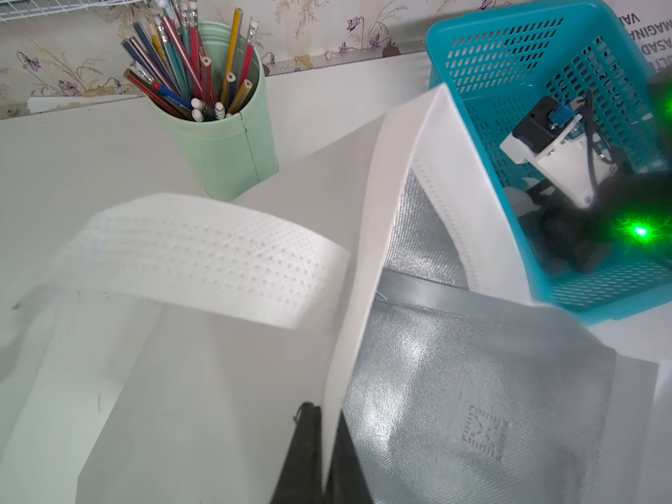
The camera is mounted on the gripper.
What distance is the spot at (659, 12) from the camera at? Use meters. About 0.432 meters
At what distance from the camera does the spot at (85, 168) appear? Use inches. About 14.8 inches
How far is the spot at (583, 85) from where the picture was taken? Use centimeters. About 43.1 centimeters
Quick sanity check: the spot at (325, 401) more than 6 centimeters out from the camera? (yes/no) Yes
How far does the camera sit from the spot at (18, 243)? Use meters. About 0.344 meters
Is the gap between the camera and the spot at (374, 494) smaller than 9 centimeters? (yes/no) No
